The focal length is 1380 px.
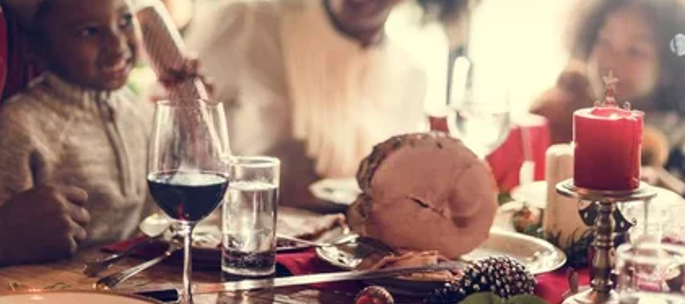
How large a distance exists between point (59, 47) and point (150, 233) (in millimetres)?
616

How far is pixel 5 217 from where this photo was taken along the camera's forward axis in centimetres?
198

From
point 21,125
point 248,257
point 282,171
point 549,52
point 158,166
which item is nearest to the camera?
point 158,166

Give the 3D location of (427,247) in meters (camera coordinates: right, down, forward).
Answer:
(0.11, 0.12, 1.75)

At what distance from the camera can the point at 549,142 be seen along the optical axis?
341cm

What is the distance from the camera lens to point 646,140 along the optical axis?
3.35 m

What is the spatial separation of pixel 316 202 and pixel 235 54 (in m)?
1.32

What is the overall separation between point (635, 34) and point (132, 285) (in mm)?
2196

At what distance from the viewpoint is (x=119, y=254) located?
1730mm

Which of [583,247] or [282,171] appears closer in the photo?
[583,247]

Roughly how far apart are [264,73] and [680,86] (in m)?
1.10

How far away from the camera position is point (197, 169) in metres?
1.42

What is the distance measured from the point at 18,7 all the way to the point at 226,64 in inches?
53.5

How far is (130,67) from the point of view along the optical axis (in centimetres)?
247

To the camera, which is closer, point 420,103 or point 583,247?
point 583,247

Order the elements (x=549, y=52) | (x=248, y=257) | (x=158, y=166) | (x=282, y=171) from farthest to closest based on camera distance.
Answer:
(x=549, y=52) → (x=282, y=171) → (x=248, y=257) → (x=158, y=166)

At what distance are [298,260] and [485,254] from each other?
0.26m

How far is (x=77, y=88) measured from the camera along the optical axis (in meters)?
2.40

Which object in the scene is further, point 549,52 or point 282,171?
point 549,52

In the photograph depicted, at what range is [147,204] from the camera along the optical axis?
257 cm

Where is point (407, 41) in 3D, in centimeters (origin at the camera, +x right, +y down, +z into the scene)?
(26, -44, 544)

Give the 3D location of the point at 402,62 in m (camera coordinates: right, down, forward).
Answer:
(0.17, -0.25, 3.82)

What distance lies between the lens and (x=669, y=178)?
326 cm
